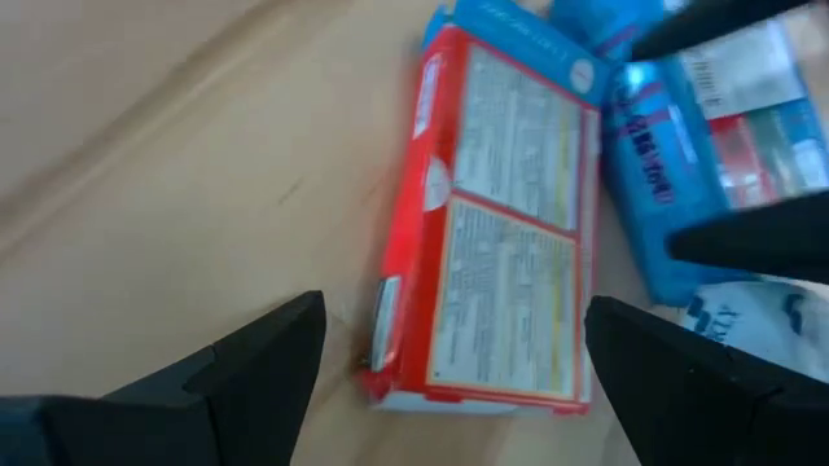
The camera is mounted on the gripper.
How far forward along the gripper's pointing direction does the red-white packet @ x=498, y=246 sit relative to the gripper's fingertips?
A: 5.8 cm
B: 2.8 cm
B

teleop check: sideways distance from claw to the red-white packet @ x=498, y=246 (centimeters)?
Right by 1.5 cm

